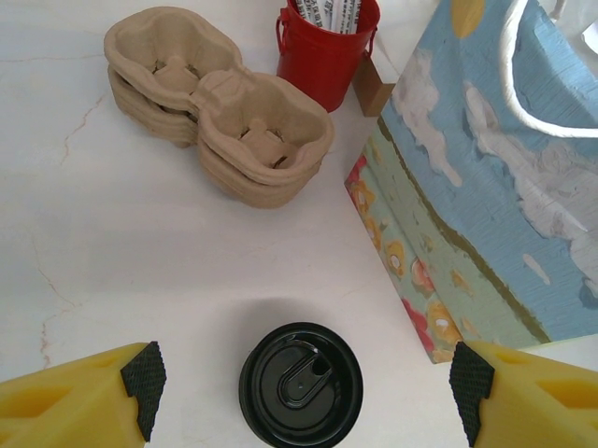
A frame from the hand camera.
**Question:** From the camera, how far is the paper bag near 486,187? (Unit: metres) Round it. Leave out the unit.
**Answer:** 0.22

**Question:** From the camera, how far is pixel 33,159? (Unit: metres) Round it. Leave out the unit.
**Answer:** 0.36

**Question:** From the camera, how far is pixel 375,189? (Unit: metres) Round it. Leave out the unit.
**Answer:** 0.36

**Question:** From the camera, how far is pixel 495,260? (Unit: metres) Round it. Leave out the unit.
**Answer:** 0.24

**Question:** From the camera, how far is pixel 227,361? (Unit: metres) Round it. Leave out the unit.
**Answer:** 0.31

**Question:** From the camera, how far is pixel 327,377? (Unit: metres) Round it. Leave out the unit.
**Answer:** 0.28

